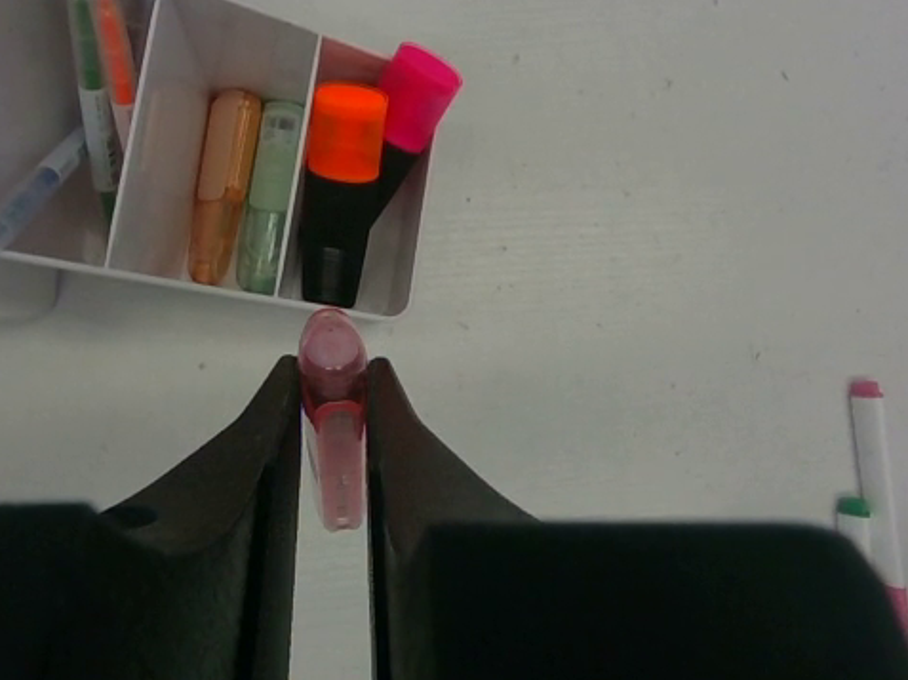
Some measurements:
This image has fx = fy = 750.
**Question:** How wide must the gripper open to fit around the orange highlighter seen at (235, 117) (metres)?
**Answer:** Maybe 0.020 m.

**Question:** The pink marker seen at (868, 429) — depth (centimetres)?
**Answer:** That's 34.5 cm.

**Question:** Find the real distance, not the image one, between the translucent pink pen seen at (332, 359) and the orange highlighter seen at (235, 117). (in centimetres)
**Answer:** I'd say 20.5 cm.

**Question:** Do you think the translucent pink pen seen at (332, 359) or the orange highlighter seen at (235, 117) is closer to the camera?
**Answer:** Going with the translucent pink pen.

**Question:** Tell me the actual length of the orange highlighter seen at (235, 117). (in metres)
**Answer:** My estimate is 0.083 m.

